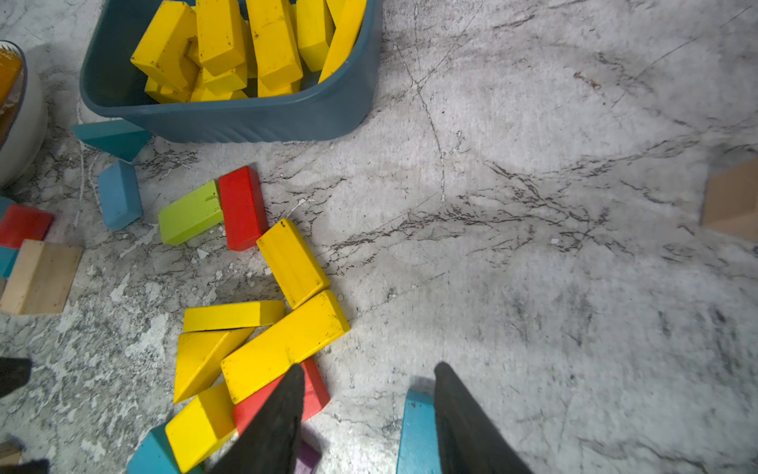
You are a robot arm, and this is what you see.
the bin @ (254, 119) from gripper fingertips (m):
0.18
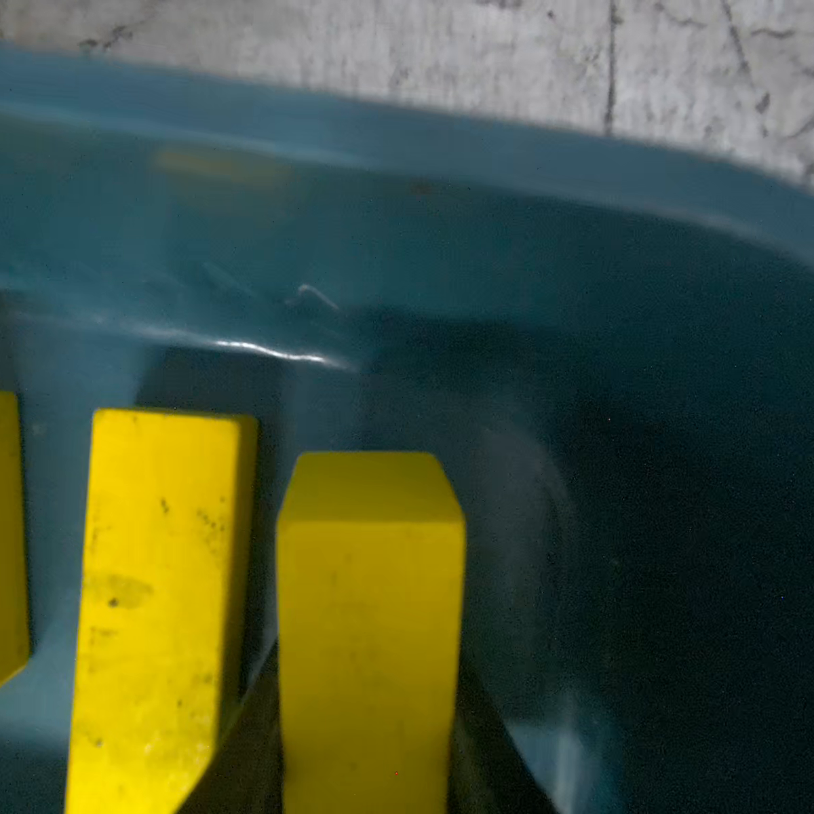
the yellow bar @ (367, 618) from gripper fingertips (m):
0.04
